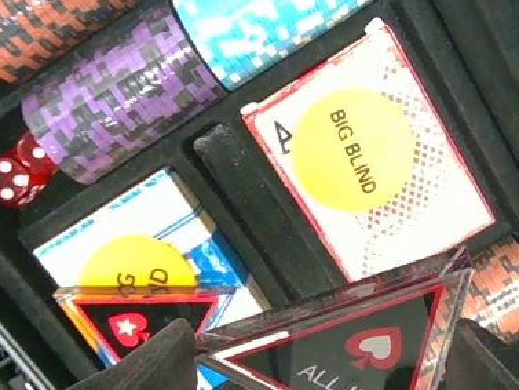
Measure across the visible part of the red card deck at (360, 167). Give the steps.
Real size ≈ 6.5 cm
Edges: (300, 207), (439, 117)
Size in pixels = √((439 - 300)² + (207 - 117)²) = 166 px
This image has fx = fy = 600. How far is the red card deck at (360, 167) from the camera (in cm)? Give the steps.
Depth = focal length · real size / size in pixels = 600 · 6.5 / 166 = 23.5 cm
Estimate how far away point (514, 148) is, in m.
0.223
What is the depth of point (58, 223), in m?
0.243
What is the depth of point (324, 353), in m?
0.146
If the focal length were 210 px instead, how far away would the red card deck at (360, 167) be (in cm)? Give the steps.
Depth = focal length · real size / size in pixels = 210 · 6.5 / 166 = 8.2 cm
